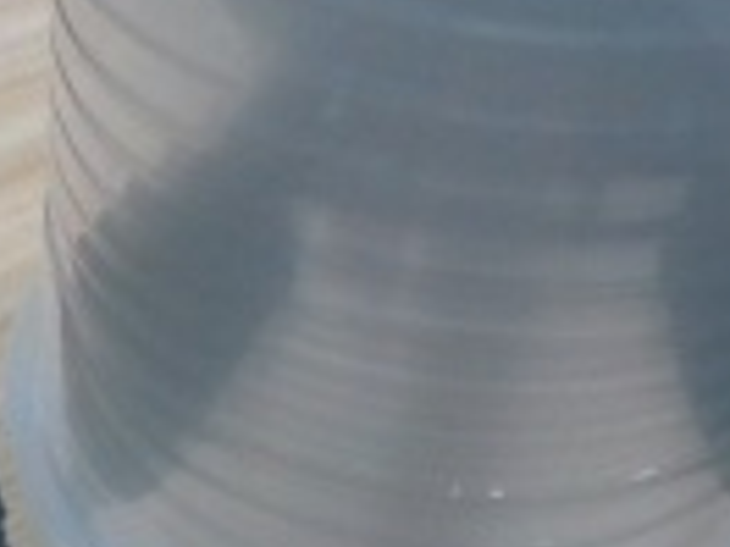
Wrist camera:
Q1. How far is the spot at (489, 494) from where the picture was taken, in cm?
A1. 8

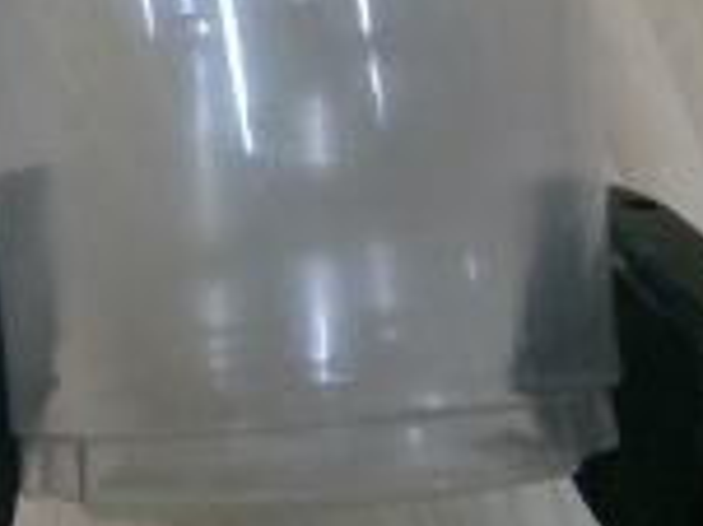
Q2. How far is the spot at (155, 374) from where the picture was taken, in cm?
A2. 8

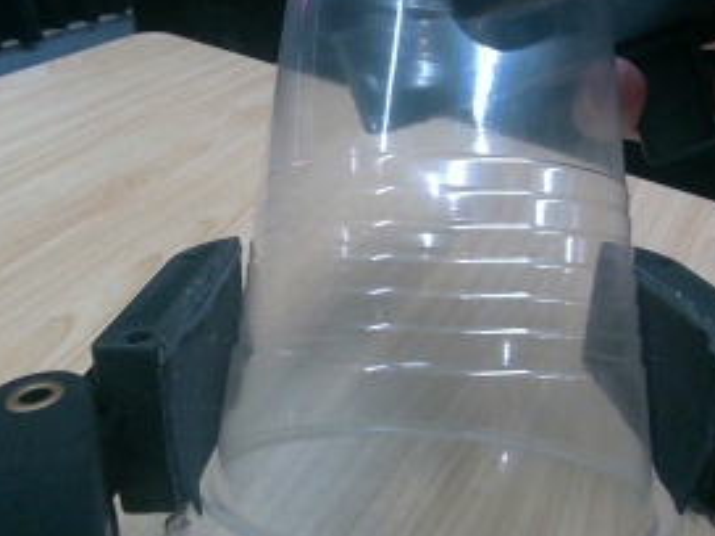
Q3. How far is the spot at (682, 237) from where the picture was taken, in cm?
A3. 31

